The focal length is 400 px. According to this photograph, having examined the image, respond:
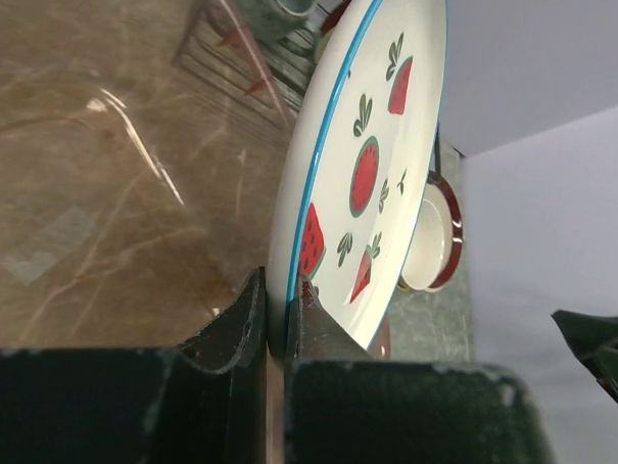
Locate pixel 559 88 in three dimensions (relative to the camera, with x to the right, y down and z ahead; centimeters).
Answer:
(46.9, -26.9, 75.1)

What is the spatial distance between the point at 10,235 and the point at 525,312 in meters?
0.854

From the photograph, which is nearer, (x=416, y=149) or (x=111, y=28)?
(x=416, y=149)

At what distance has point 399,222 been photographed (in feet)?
0.916

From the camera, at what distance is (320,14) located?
58.8 centimetres

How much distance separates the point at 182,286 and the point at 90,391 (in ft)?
1.254

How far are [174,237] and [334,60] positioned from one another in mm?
329

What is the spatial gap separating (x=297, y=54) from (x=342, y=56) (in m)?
0.500

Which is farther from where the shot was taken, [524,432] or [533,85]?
[533,85]

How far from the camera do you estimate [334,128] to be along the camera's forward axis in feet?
0.482

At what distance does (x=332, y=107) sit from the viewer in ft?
0.354

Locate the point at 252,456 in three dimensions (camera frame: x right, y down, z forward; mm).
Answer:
(-10, 42, 74)

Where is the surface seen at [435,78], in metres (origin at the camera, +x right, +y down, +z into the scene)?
(0.075, -0.091, 0.237)

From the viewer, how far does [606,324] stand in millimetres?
482

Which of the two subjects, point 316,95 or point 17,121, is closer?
point 316,95

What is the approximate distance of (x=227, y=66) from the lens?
0.499 meters

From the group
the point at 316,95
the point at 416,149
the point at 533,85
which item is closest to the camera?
the point at 316,95

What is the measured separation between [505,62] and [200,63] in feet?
1.754

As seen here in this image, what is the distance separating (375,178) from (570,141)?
819 mm

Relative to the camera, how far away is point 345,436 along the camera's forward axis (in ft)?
0.098

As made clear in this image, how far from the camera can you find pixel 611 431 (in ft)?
2.195

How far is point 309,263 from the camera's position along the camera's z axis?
0.519ft

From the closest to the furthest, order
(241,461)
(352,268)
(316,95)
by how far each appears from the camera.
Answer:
1. (241,461)
2. (316,95)
3. (352,268)
